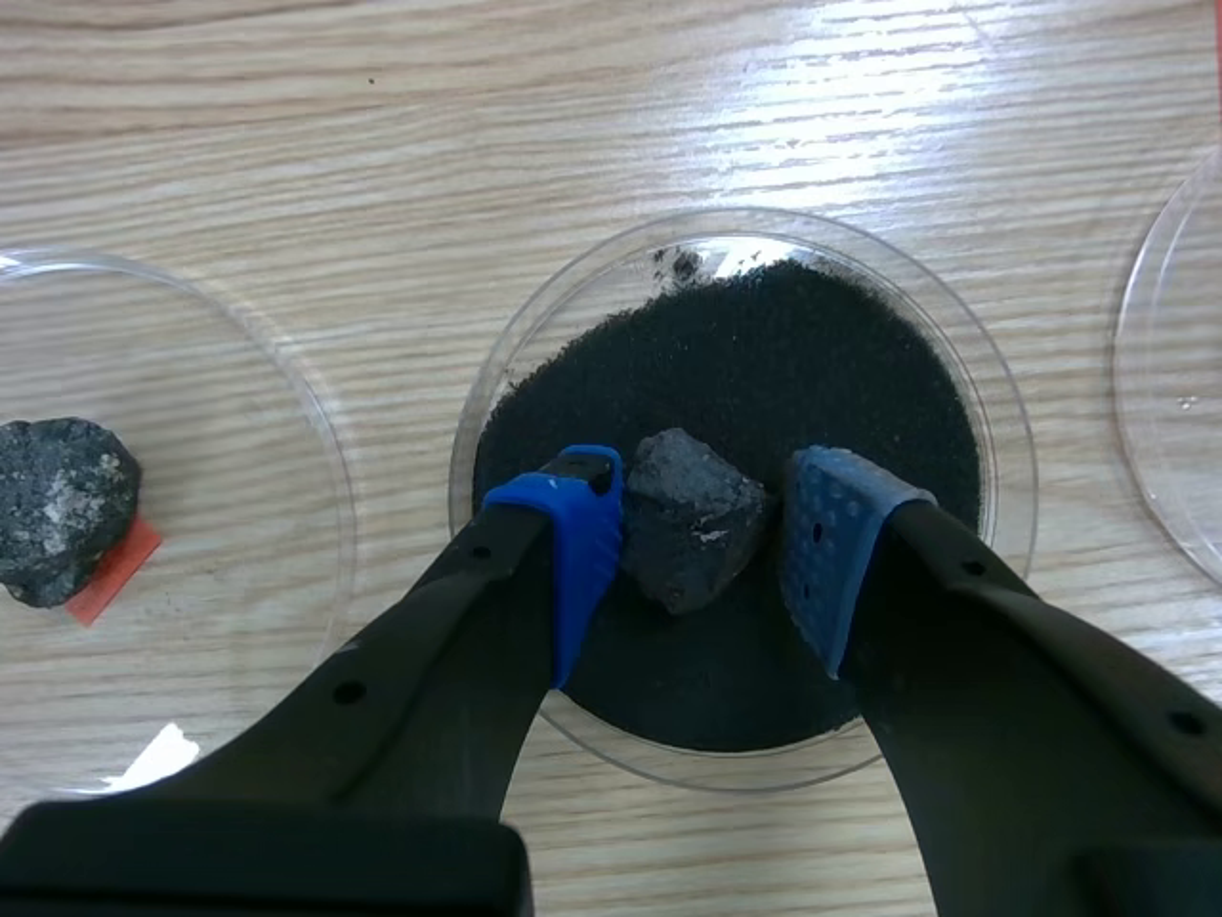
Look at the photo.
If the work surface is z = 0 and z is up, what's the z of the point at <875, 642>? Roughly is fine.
approximately 2 cm

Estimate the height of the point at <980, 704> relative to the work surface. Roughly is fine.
approximately 5 cm

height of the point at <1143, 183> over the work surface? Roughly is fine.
approximately 0 cm

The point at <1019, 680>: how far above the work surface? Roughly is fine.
approximately 5 cm

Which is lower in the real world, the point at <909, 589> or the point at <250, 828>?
the point at <909, 589>

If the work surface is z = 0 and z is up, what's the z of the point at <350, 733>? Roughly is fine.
approximately 7 cm

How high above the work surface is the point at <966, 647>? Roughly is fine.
approximately 4 cm

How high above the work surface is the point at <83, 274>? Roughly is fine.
approximately 0 cm

